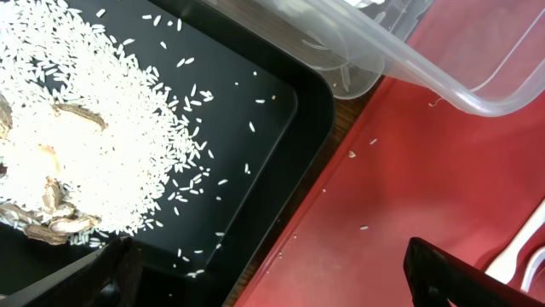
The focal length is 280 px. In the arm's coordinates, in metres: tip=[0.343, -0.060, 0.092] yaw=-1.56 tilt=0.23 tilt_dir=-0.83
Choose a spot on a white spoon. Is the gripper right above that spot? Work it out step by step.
White spoon: pixel (502, 268)
Where the gripper would land: (246, 160)
Offset right in the picture ~ 0.242 m
Offset up in the picture ~ -0.119 m
Picture right, in the arm's axes = (cos(yaw), sin(yaw)) = (cos(-1.56), sin(-1.56)) = (0.011, -1.000)
Picture up, in the arm's axes = (-sin(yaw), cos(yaw)) = (1.000, 0.011)
Move = offset right * picture right + offset up * picture up = 0.242 * (0.011, -1.000) + (-0.119) * (1.000, 0.011) = (-0.116, -0.243) m
Goal = tip + move = (0.343, -0.060) + (-0.116, -0.243) = (0.227, -0.303) m
Distance to move = sqrt((-0.116)**2 + (-0.243)**2) = 0.269 m
Lined up (within 0.02 m)? 0.269 >= 0.02, so no
